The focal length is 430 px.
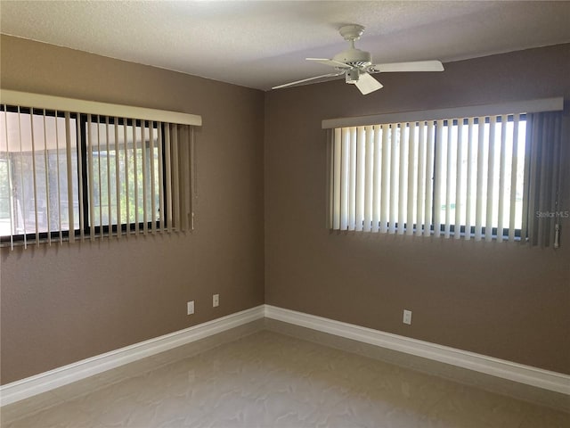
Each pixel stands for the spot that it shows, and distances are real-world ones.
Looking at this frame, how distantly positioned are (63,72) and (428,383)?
338 cm

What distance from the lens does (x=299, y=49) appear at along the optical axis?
292 cm

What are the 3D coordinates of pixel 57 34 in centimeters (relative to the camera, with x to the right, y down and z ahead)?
(-139, -109, 262)

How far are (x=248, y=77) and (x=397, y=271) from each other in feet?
6.85

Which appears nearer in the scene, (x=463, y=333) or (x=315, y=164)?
(x=463, y=333)

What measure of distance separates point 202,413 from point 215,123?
7.82 ft

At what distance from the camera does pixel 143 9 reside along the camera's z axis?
2.21 meters

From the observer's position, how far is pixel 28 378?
9.23 ft

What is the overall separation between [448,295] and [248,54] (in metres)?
2.34

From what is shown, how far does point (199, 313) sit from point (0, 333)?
155 cm

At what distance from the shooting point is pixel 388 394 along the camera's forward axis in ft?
9.91

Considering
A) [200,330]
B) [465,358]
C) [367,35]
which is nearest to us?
[367,35]

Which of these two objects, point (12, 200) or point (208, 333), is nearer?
point (12, 200)

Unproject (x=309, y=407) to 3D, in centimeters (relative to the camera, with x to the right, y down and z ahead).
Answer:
(16, 127, 285)

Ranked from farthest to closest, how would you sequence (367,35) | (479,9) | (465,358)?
(465,358) → (367,35) → (479,9)

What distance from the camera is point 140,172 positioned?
3.32m

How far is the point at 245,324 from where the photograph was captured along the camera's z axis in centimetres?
424

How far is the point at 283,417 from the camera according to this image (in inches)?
107

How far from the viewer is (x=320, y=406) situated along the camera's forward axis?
9.39 feet

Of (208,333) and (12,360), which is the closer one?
(12,360)

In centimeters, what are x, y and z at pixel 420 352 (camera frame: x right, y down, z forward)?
(109, 111, 346)

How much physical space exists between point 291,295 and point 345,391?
1364 mm

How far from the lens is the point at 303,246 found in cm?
417
